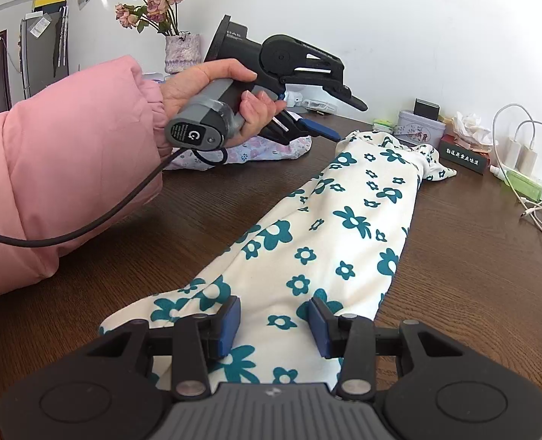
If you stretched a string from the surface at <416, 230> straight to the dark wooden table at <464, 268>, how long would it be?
85 mm.
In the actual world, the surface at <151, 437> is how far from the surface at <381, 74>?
749 mm.
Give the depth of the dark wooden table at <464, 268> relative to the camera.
278 mm.
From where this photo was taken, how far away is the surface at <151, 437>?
37 mm.
